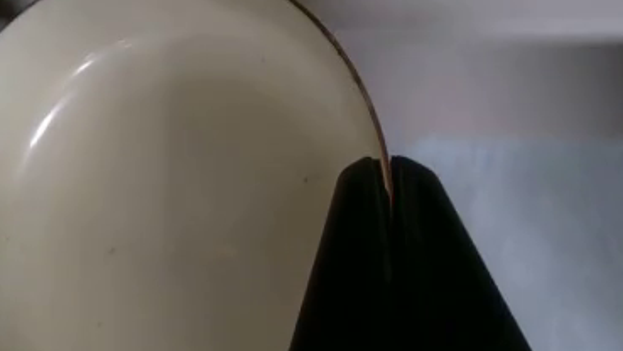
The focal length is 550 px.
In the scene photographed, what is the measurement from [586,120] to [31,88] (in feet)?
1.493

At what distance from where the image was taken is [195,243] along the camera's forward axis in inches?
6.81

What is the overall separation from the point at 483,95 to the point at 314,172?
1.279 ft

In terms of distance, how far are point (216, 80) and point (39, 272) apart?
8.0cm

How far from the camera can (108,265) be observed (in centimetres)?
17.5

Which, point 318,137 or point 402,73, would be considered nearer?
point 318,137

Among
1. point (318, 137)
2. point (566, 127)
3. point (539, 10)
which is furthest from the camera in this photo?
point (566, 127)

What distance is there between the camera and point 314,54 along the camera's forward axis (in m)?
0.155

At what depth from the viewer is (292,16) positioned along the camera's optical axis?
0.502ft

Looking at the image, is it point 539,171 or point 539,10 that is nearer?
point 539,10

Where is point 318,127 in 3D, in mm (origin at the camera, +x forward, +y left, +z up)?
(161, -2, 14)

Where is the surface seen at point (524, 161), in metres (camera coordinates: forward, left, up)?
(0.610, -0.240, 0.016)

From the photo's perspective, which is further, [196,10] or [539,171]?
[539,171]

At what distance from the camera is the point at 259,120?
16.8 centimetres

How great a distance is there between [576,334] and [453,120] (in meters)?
0.283

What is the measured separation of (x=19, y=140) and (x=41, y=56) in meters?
0.027

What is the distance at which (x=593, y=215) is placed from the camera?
0.586m

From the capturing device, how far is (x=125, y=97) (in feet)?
0.584

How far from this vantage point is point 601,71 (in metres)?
0.484

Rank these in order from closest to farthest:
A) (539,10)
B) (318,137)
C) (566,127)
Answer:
(318,137) → (539,10) → (566,127)

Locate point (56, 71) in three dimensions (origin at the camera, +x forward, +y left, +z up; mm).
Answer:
(178, 78, 32)

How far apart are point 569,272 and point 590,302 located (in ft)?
0.126

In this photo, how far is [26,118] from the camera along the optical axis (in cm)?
17.8
